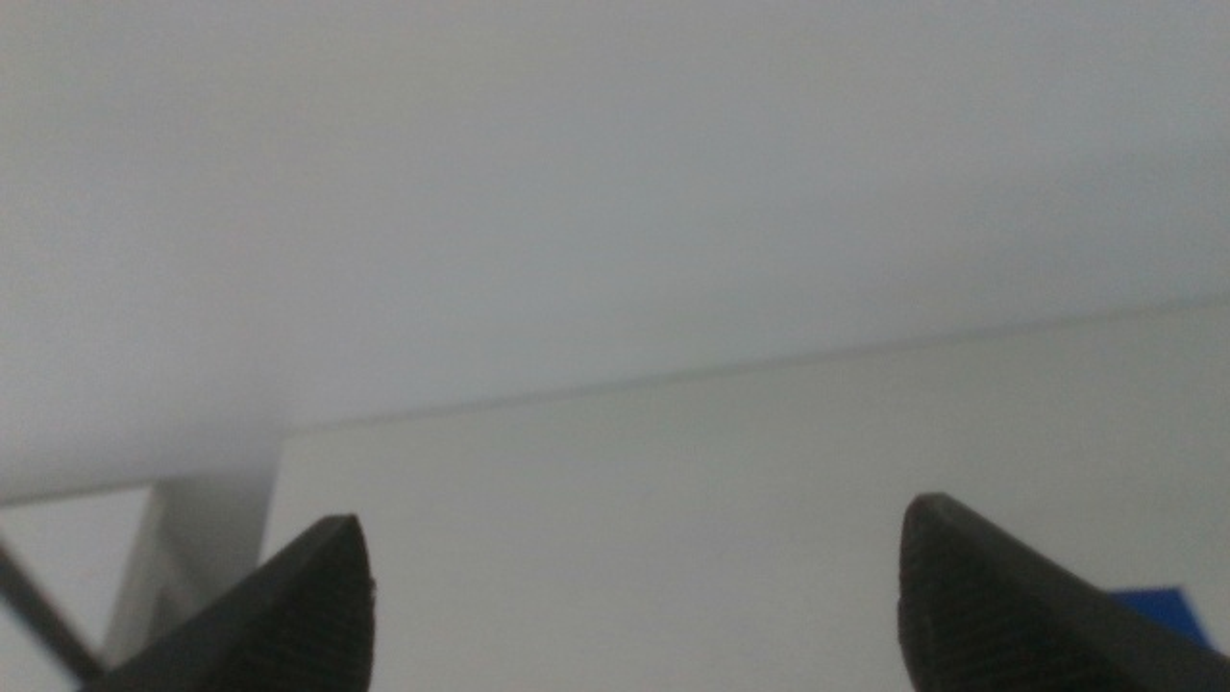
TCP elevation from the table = 0.44 meters
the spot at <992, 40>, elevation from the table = 0.27 meters
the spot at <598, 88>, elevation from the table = 0.27 meters
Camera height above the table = 0.54 meters
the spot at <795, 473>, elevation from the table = 0.00 meters
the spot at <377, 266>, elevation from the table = 0.16 meters
